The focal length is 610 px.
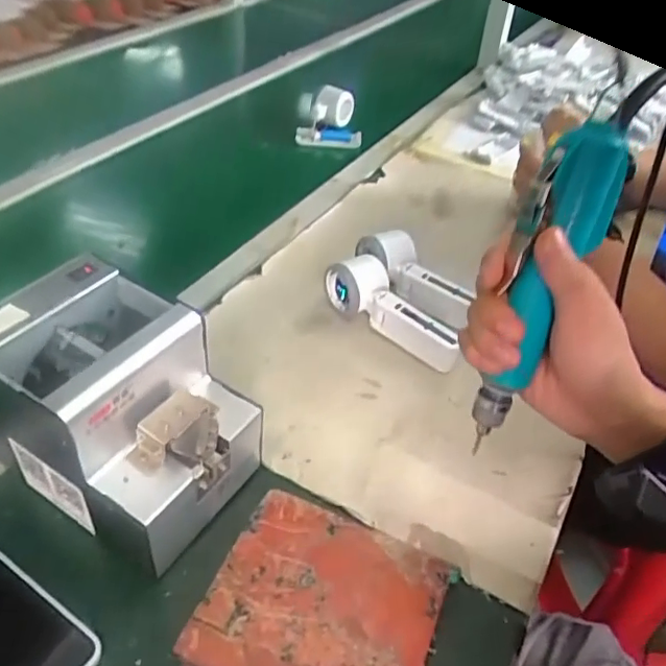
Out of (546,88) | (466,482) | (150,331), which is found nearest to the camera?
(150,331)

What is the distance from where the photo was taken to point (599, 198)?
0.346m

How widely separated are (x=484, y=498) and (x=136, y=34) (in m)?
1.298

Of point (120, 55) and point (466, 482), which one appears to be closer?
point (466, 482)

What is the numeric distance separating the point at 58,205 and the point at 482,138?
2.215 ft

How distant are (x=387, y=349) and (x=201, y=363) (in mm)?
228

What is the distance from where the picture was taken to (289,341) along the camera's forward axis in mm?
633

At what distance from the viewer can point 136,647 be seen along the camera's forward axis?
0.402 m

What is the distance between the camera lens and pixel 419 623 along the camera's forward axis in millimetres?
391

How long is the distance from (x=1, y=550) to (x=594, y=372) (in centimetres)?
41.9

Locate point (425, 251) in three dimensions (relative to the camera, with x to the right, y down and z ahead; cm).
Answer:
(12.3, -10.9, 80.8)

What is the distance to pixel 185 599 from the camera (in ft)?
1.413

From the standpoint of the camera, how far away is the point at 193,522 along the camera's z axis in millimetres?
439

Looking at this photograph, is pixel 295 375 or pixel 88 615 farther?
pixel 295 375

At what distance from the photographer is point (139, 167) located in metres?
1.063

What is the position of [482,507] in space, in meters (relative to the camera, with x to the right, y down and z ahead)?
(0.124, 0.145, 0.504)

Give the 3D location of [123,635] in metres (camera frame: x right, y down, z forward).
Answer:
(-0.140, 0.202, 0.406)

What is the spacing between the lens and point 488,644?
42.4 cm

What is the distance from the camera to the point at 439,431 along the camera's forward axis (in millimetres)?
558

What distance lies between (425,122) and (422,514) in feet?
2.480

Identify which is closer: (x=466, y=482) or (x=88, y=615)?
(x=88, y=615)

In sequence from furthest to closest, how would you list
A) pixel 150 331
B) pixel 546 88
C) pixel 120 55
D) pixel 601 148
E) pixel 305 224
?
pixel 120 55
pixel 546 88
pixel 305 224
pixel 150 331
pixel 601 148

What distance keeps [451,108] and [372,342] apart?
0.630 metres
